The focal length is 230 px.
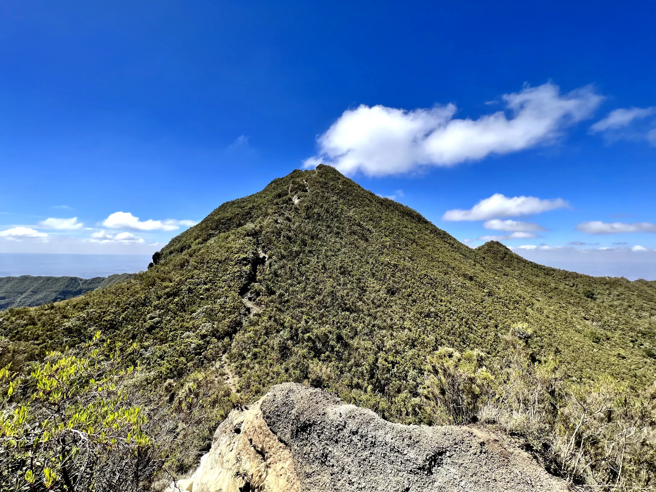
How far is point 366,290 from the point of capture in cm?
2577

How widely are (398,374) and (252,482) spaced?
1365 centimetres

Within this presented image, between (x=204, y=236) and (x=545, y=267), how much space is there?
6096cm

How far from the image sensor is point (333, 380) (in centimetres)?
1703

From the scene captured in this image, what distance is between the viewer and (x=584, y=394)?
7.69 metres

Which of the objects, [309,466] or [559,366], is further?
[559,366]

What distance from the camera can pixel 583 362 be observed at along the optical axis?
1961cm

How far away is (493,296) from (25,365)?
3844cm

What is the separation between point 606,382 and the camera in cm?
786

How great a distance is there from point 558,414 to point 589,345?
24.4 m

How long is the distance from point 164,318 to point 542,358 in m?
23.9

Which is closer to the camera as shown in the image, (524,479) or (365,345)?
(524,479)

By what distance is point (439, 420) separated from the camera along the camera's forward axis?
994cm

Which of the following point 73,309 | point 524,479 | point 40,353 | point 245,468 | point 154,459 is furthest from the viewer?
point 73,309

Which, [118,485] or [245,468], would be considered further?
[245,468]

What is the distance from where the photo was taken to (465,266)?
33250 millimetres

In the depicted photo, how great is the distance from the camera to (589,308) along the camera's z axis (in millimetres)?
32469

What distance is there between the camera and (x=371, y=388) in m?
16.6

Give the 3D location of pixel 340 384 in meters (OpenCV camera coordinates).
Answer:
(0.90, 10.00, 16.72)

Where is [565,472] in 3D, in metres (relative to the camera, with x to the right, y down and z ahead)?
(5.00, 4.78, 4.87)

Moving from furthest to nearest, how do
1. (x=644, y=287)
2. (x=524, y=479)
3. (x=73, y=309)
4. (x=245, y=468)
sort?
(x=644, y=287)
(x=73, y=309)
(x=245, y=468)
(x=524, y=479)

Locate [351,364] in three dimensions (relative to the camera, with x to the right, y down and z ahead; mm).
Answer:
(1853, 9451, 18469)

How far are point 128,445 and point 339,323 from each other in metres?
18.6
